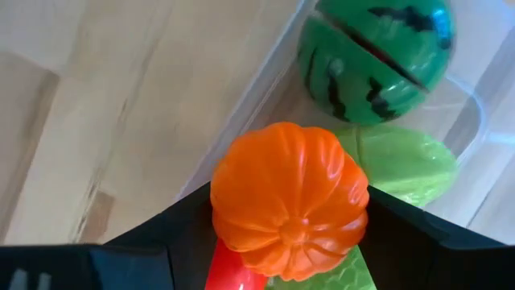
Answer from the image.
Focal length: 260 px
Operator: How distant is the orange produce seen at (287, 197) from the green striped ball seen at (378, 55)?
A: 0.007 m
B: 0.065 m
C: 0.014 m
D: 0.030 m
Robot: B
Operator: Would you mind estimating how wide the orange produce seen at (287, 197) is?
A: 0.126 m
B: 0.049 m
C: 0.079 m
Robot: B
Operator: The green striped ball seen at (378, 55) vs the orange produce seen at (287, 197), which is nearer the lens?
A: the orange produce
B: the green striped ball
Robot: A
